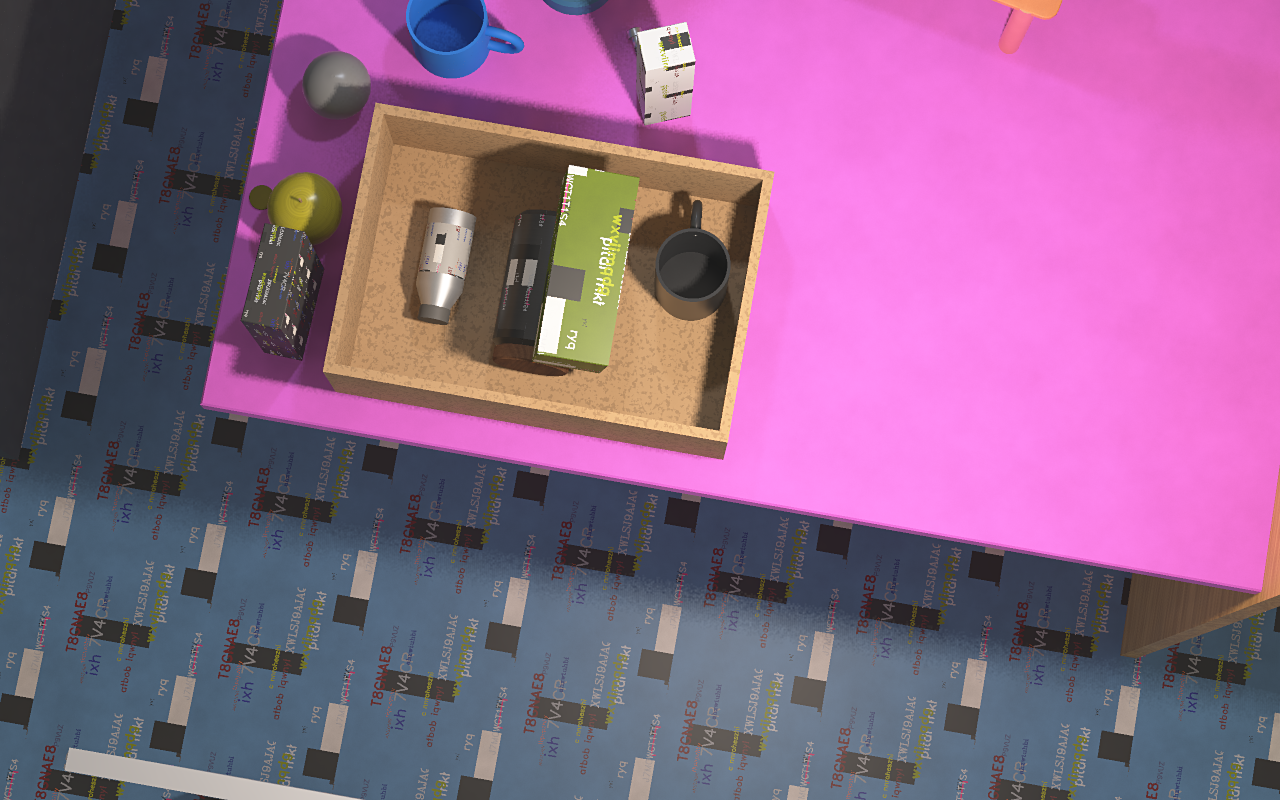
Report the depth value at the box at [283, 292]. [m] 2.59 metres
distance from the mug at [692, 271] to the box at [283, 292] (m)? 0.41 metres
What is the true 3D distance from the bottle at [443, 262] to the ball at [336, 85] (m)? 0.20 metres
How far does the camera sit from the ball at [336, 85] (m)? 2.73 metres
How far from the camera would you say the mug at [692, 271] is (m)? 2.76 metres
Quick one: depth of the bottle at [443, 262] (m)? 2.72 metres
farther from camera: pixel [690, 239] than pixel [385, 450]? no
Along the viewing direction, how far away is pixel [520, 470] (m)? 3.52 metres
